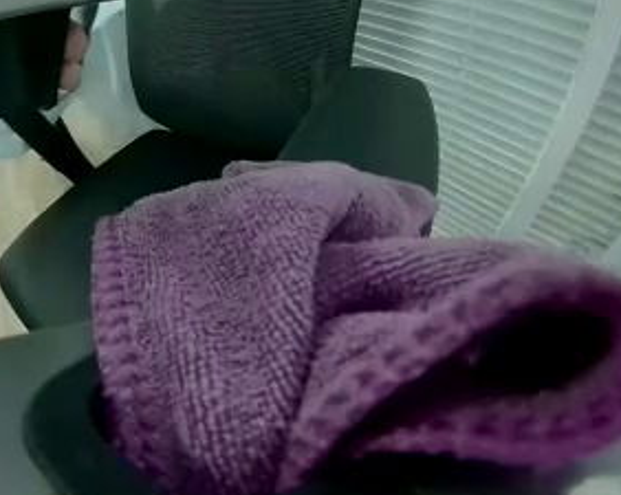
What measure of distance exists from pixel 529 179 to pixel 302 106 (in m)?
0.39

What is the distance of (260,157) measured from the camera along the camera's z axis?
1.991 feet

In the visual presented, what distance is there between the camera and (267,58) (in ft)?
1.43

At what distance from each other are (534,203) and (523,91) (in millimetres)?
194

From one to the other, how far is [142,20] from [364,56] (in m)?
0.42

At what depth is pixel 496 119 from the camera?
0.47m

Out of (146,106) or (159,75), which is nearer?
(159,75)

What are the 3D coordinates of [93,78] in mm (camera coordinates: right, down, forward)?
(-487, -353, 573)

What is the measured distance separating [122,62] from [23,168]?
1.19 metres

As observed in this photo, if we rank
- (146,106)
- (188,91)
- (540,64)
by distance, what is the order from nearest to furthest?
1. (540,64)
2. (188,91)
3. (146,106)

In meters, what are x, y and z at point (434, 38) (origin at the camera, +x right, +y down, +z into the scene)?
(0.205, -0.303, 0.434)

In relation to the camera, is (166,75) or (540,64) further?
(166,75)

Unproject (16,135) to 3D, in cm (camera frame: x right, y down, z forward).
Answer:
(-50.8, -15.8, 41.9)

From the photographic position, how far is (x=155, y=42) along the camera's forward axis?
1.523 feet

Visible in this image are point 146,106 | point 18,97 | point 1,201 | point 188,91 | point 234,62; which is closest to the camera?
point 18,97

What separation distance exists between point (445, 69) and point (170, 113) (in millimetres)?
519

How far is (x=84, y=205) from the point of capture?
0.53 m

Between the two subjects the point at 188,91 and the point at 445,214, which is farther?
the point at 445,214

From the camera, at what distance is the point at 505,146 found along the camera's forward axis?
1.607ft

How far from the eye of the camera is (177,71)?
492mm

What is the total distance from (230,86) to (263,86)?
0.06 meters

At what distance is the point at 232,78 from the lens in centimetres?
47.5

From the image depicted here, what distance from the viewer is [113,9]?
0.49 metres
